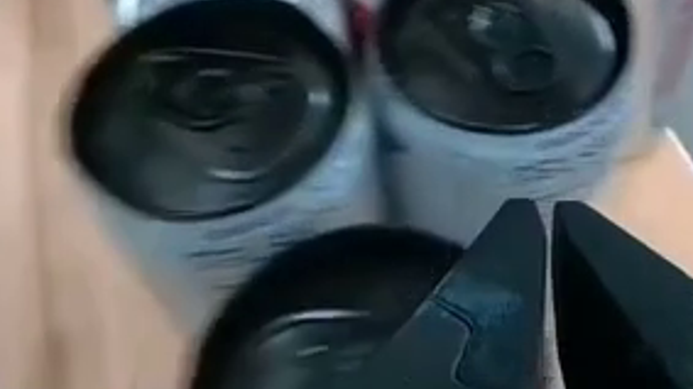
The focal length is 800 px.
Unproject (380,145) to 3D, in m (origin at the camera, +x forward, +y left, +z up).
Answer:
(0.166, -0.008, 0.010)

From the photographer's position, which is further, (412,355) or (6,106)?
(6,106)

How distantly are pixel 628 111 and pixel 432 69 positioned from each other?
0.132ft

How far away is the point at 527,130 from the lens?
144 millimetres

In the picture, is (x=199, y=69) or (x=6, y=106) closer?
(x=199, y=69)

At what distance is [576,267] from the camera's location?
0.283ft

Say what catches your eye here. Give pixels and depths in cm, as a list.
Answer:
- dark-topped tall cans [503, 40]: 15.6 cm

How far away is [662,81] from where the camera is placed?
285 millimetres

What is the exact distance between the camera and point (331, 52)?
0.157 meters

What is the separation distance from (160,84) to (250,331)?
2.14 inches

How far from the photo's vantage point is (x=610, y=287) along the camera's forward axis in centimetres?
7.6

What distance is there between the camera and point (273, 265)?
134 millimetres

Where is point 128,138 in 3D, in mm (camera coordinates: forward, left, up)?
(153, 39, 11)

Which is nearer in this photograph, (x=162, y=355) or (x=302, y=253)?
(x=302, y=253)

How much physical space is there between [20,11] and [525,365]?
0.635 m

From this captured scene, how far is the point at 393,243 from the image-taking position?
135 mm

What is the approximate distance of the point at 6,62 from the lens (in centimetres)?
59.7

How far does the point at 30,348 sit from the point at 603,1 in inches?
15.91
